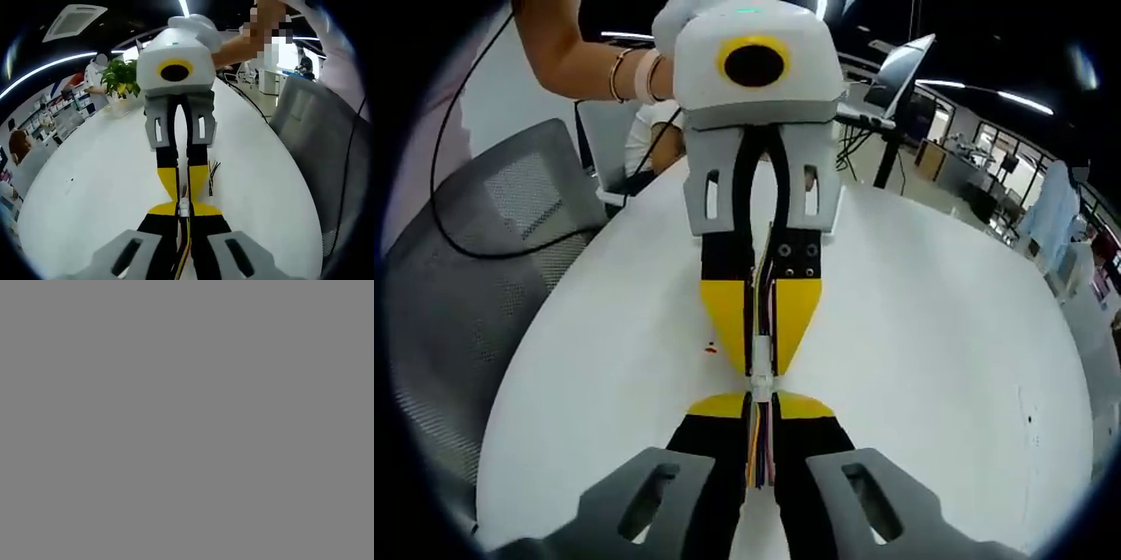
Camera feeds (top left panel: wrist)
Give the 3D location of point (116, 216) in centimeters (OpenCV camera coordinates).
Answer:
(-12.2, 12.6, 16.2)

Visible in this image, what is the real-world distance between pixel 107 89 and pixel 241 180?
79.0 cm

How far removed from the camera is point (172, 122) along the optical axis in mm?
145

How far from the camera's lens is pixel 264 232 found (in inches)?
4.28

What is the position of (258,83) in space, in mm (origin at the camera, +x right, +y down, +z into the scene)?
(2424, -2063, 3291)

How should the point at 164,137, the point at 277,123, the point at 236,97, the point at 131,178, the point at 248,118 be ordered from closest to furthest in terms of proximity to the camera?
1. the point at 164,137
2. the point at 131,178
3. the point at 277,123
4. the point at 248,118
5. the point at 236,97

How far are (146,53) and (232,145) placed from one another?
24.4 cm

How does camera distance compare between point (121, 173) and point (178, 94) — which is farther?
point (121, 173)

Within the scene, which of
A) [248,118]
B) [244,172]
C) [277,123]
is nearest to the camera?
[244,172]

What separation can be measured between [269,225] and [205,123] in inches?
6.58

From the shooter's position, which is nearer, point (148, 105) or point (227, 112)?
point (148, 105)

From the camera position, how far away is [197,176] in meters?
0.13

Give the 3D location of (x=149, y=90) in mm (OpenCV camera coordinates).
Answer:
(-38, -56, 115)

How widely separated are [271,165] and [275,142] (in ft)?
0.26

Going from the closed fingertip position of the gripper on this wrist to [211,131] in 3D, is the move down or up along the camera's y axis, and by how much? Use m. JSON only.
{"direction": "up", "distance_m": 0.065}

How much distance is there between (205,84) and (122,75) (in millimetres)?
605

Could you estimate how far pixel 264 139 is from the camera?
10.09 inches

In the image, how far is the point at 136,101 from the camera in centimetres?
61.9

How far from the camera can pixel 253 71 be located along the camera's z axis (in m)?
3.22

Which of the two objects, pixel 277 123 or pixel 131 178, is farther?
pixel 277 123

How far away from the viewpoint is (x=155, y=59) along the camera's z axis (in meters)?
0.08

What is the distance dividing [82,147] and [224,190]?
56.5cm

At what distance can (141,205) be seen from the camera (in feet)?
0.59

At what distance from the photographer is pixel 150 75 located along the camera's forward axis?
9.1cm

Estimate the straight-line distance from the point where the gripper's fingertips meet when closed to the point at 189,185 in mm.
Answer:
11

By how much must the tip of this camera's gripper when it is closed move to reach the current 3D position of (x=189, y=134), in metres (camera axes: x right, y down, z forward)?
(0.006, -0.061, 0.016)

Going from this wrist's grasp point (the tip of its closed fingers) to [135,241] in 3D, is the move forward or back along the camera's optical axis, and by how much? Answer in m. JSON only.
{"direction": "back", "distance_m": 0.080}
